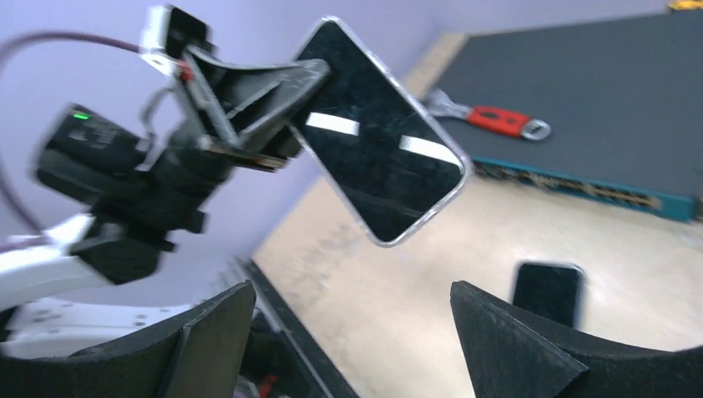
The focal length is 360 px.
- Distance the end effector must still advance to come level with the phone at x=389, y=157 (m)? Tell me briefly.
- 0.087 m along the approach axis.
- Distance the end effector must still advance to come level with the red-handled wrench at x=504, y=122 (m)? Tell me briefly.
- 0.354 m along the approach axis.
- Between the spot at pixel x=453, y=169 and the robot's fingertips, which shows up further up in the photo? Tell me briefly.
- In the photo, the spot at pixel x=453, y=169 appears further up.
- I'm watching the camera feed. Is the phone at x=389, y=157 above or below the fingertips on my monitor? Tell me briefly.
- In the image, the phone at x=389, y=157 is above the fingertips.
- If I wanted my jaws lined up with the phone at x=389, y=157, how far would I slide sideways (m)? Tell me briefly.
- Around 0.021 m right.
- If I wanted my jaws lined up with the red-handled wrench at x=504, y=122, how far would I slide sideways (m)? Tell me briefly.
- Estimate: 0.212 m right.
